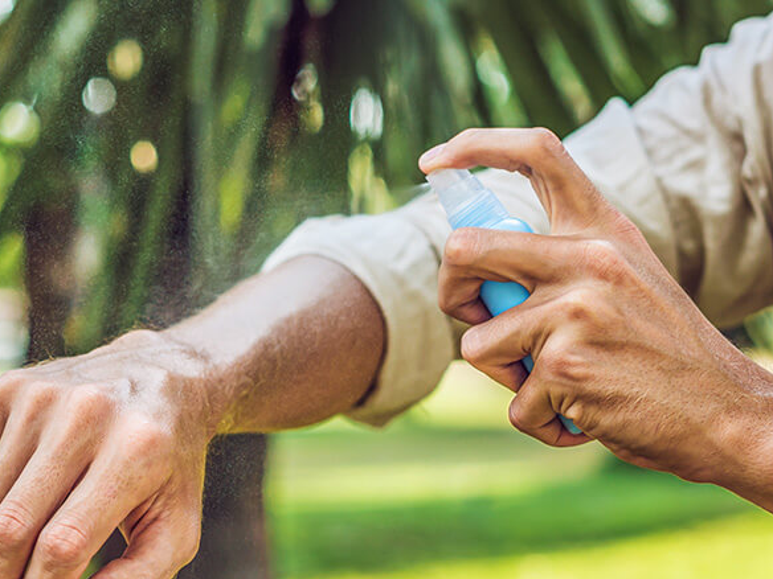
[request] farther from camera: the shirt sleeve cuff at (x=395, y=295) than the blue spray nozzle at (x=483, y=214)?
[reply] Yes.
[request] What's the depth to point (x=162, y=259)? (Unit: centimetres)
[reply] Approx. 86.9 centimetres.
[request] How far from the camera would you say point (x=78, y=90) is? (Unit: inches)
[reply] Approx. 33.0 inches.
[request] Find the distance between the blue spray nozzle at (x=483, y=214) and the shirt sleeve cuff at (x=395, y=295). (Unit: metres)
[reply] Approx. 0.129 metres.
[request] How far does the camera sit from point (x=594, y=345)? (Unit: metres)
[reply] Approx. 0.562 metres.
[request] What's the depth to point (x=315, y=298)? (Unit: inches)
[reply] Approx. 26.8 inches.
